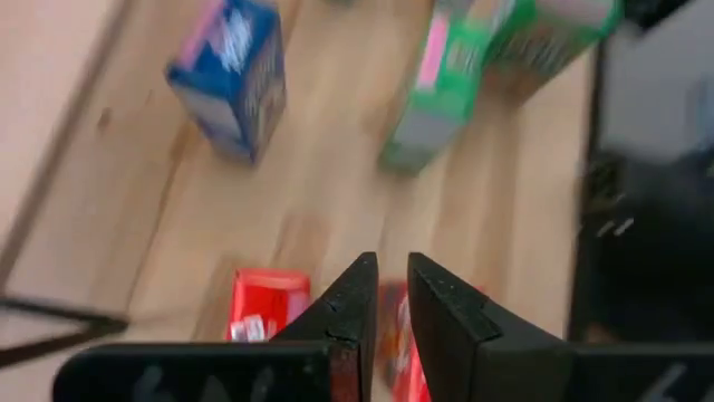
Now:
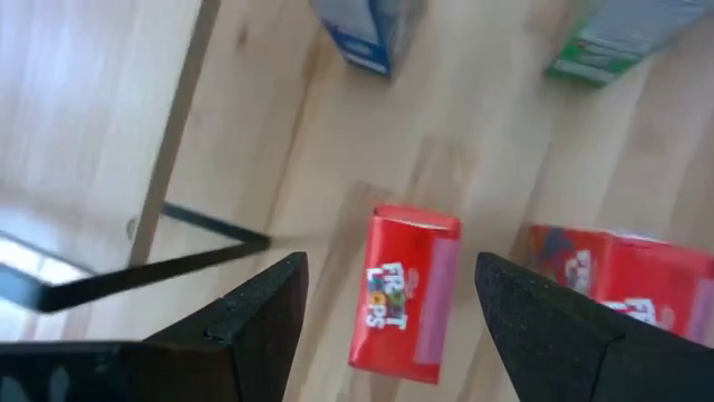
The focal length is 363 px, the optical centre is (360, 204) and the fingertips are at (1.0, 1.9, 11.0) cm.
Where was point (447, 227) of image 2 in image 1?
[300, 282]
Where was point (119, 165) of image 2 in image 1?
out of view
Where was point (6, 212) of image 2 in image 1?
out of view
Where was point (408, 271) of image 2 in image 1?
[267, 322]
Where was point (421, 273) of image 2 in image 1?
[278, 321]
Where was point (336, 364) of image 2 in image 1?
out of view
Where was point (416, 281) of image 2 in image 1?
[274, 329]
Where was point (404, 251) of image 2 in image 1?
[263, 305]
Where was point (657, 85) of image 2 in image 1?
[452, 175]
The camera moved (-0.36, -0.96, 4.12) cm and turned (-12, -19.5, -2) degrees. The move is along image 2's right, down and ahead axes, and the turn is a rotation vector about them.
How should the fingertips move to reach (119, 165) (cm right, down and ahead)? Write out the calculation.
Same point in image 1: out of view, so can't triangulate
Depth ≈ 15.4 cm
Right of the camera = (x − centre x) × depth / focal length = (119 − 360) × 15.4 / 363 = -10.2 cm
Down from the camera = (y − centre y) × depth / focal length = (165 − 204) × 15.4 / 363 = -1.7 cm
Offset = (right, down, depth) − fingertips = (-10.2, -1.7, 15.4) − (1.0, 1.9, 11.0) = (-11.2, -3.6, 4.4) cm
Between the fingers? no
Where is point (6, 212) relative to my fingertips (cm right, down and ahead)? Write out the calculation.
Same point in image 1: out of view, so can't triangulate
Depth ≈ 16.7 cm
Right of the camera ≈ -16.5 cm
Down from the camera ≈ 0.4 cm
Offset = (right, down, depth) − fingertips = (-16.5, 0.4, 16.7) − (1.0, 1.9, 11.0) = (-17.5, -1.5, 5.7) cm
Between the fingers? no
